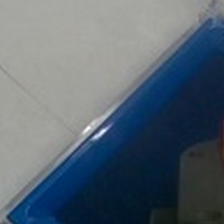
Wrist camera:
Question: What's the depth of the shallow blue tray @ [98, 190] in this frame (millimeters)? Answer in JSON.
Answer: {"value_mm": 131}

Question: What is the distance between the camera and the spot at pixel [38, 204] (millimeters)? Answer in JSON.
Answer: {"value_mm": 128}

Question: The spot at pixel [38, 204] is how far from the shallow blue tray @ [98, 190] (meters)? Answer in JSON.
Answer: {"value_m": 0.015}

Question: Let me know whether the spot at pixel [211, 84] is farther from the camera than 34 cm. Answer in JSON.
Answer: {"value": false}

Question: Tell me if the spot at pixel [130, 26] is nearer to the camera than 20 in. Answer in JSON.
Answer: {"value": true}

